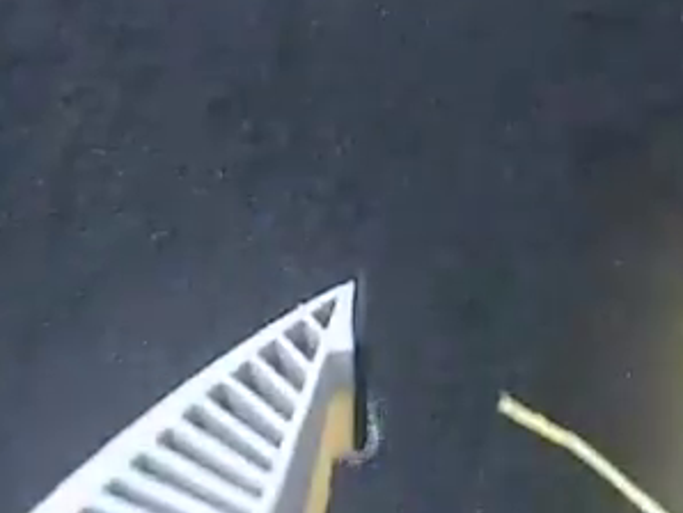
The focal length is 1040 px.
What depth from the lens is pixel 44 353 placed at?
0.221 meters

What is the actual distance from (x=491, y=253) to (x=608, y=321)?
0.028m

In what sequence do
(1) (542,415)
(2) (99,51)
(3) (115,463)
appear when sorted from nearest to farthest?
1. (3) (115,463)
2. (1) (542,415)
3. (2) (99,51)

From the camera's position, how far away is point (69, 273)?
0.745ft

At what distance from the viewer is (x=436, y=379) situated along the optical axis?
0.688 ft

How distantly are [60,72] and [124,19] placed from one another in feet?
0.063

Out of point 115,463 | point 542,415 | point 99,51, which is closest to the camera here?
point 115,463

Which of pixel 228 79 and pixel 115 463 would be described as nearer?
pixel 115 463

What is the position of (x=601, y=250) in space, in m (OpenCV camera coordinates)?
(0.055, -0.001, 0.216)

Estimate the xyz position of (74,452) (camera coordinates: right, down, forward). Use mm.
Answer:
(-50, 37, 212)

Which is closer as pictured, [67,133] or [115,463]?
[115,463]

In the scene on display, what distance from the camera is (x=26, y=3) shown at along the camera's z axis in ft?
0.844

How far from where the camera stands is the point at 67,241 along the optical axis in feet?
0.755

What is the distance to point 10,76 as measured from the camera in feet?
0.818

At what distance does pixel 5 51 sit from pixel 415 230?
0.352 feet

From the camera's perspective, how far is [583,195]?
0.221m

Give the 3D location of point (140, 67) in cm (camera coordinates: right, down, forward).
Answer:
(-4.6, -4.4, 24.6)

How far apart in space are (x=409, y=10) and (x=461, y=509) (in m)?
0.115

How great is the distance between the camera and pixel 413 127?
0.764 ft

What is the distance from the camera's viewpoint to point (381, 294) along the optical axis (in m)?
0.218

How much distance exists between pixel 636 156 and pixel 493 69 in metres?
0.039

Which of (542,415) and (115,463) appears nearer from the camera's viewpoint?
(115,463)

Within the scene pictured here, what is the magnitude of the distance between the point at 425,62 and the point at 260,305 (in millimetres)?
68
